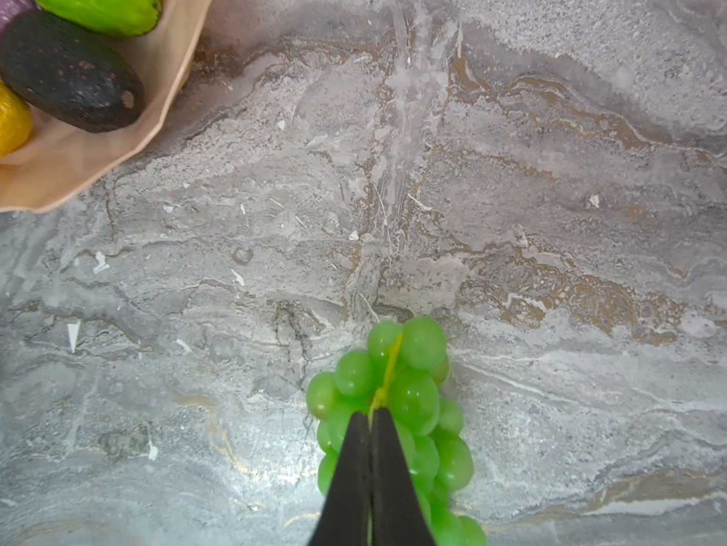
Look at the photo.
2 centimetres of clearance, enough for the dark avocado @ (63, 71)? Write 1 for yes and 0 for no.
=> 0
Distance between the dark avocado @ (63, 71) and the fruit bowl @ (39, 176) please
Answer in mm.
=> 65
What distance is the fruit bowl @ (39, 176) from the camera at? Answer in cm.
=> 21.0
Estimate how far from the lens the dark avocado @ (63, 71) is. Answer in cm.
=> 18.7
